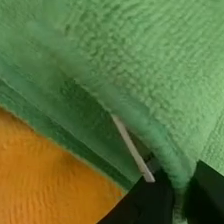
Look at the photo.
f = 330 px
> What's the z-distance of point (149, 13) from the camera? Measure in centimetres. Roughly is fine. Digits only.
9
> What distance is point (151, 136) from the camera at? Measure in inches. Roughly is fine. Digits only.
4
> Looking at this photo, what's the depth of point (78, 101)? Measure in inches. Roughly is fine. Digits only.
5
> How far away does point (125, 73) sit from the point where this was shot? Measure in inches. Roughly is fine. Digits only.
4
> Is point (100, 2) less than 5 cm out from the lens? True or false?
false
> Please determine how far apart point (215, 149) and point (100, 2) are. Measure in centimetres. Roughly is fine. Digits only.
6
